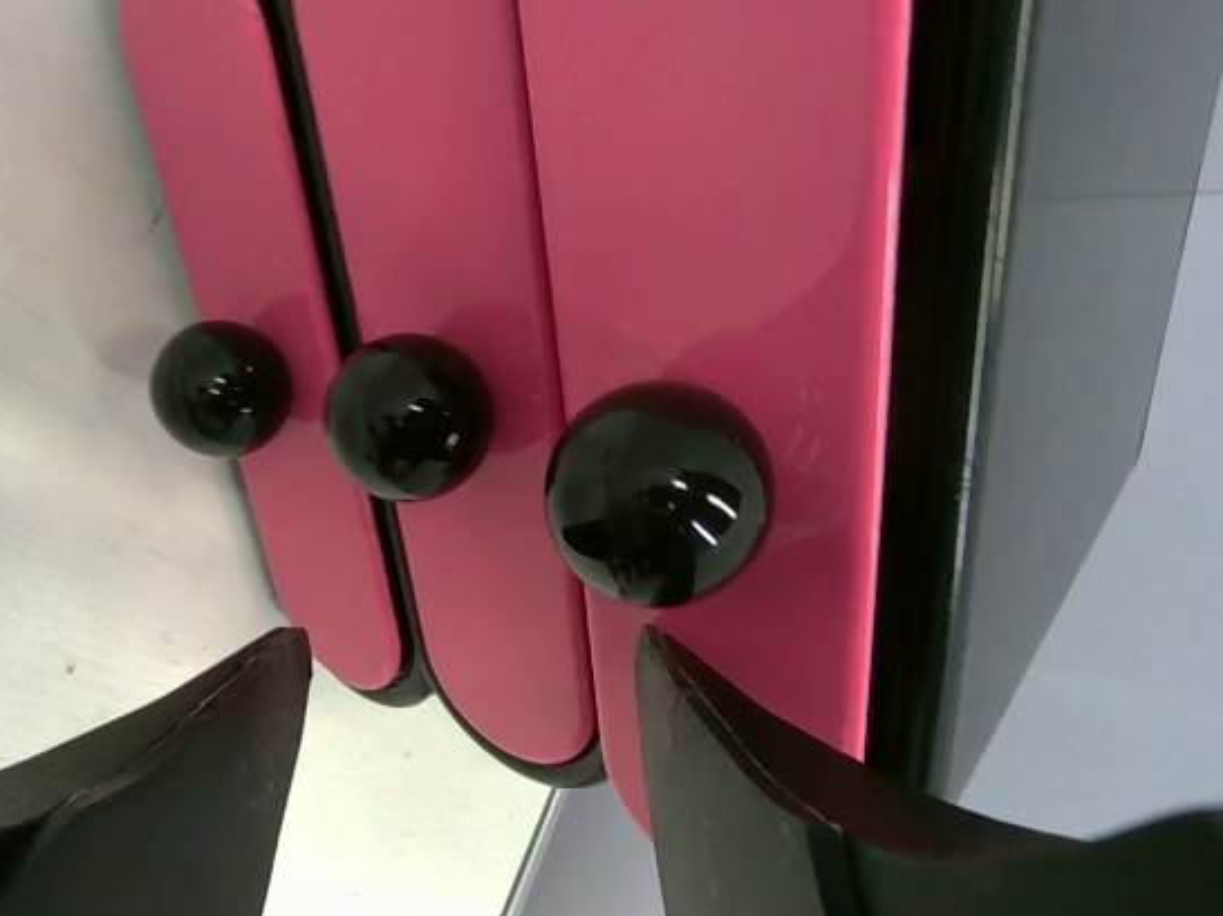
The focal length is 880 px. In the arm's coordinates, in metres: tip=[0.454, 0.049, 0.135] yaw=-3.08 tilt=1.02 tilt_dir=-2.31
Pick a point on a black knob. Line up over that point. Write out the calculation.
Black knob: at (657, 505)
Going straight down, the gripper lands at: (136, 538)
Gap right in the image ~ -0.001 m
Gap up in the image ~ 0.030 m
Image right, in the arm's axes = (cos(yaw), sin(yaw)) = (cos(-3.08), sin(-3.08)) = (-0.998, -0.062)
Image up, in the arm's axes = (-sin(yaw), cos(yaw)) = (0.062, -0.998)
Move = gap right * image right + gap up * image up = -0.001 * (-0.998, -0.062) + 0.030 * (0.062, -0.998) = (0.003, -0.030) m
Goal = tip + move = (0.454, 0.049) + (0.003, -0.030) = (0.457, 0.019) m
Length of the move = sqrt(0.003**2 + (-0.030)**2) = 0.030 m
Lined up to begin with (within 0.02 m)? 0.030 >= 0.02, so no
